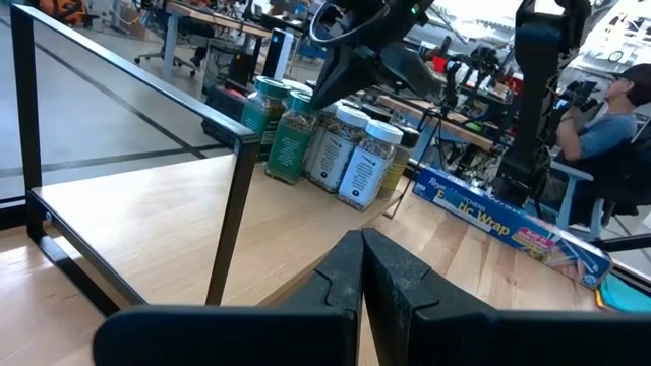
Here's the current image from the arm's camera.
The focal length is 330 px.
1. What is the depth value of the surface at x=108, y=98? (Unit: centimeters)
I'd say 257.6 centimeters.
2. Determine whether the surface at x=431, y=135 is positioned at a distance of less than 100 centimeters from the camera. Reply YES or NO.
NO
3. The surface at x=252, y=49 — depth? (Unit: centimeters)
Around 350.5 centimeters.
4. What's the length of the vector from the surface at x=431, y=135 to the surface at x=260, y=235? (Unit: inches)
Estimated: 79.0 inches.
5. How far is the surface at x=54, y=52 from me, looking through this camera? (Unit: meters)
3.102 meters or so.
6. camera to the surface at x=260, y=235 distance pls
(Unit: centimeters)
I'd say 31.8 centimeters.
